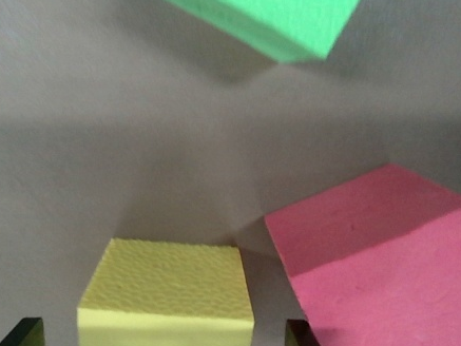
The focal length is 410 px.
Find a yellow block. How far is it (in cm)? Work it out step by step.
Location: (164, 320)
Edge pixels: (79, 338), (250, 338)
Span in pixels = 250 - 79 = 171 px
Real span ≈ 5.7 cm
Distance = focal length × real span / span in pixels = 410 × 5.7 / 171 = 13.7 cm
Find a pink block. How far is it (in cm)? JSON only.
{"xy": [384, 252], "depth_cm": 12.5}
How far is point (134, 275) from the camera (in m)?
0.158
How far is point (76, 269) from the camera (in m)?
0.195
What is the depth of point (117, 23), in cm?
16.5
